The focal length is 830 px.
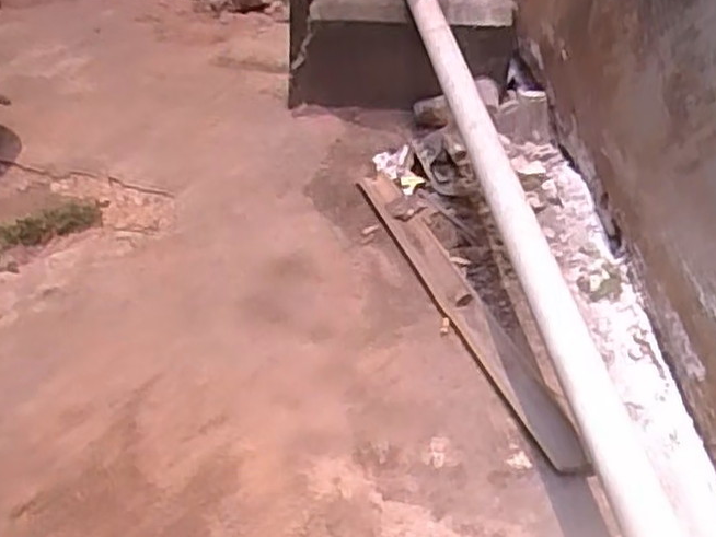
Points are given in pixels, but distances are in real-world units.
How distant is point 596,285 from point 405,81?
535 millimetres

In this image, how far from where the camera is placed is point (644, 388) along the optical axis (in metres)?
0.961

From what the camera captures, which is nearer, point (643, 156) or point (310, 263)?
point (643, 156)

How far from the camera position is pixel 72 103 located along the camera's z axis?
1.450 metres

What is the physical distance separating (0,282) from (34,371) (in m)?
0.176

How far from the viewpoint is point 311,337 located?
103.2cm

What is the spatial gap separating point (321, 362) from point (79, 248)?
388 millimetres

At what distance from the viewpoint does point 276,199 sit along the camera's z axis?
1.229 metres

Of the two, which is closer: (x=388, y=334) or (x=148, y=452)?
(x=148, y=452)

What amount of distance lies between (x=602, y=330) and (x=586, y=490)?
230 millimetres

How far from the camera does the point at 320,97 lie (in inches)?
57.42

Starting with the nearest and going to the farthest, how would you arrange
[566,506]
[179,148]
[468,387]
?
1. [566,506]
2. [468,387]
3. [179,148]

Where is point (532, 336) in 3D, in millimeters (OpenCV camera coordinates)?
(225, 87, 1072)

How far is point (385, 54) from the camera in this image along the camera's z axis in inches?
54.95

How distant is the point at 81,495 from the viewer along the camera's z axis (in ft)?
2.764

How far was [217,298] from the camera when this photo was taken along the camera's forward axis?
106.9cm

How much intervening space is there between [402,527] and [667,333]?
0.391 meters

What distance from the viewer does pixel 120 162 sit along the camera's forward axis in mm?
1288

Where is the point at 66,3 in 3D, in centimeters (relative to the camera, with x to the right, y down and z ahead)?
(-59.0, -53.7, 169.7)

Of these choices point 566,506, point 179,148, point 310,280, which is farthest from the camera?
point 179,148

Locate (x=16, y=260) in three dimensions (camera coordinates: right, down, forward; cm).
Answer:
(-45.3, -1.0, 111.9)

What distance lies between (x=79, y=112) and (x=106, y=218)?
320 mm

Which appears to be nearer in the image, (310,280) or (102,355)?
(102,355)
